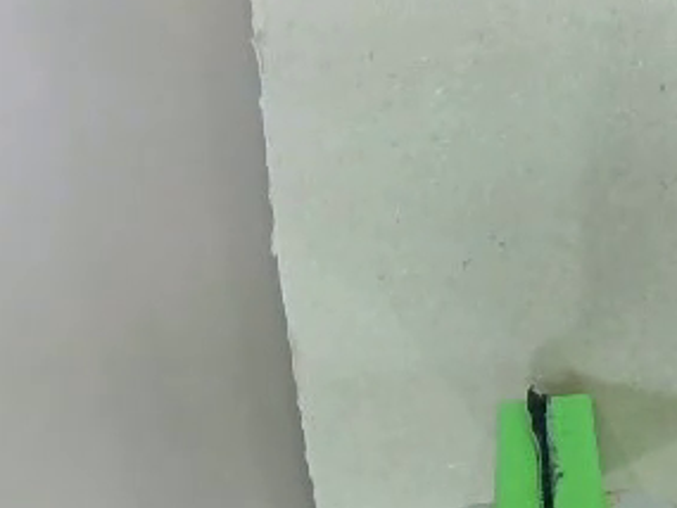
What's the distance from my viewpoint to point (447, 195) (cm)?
14.6 cm

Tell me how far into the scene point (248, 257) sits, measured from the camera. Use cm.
26.5 cm

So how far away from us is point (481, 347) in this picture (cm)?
15.3 cm

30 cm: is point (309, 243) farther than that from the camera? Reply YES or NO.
NO

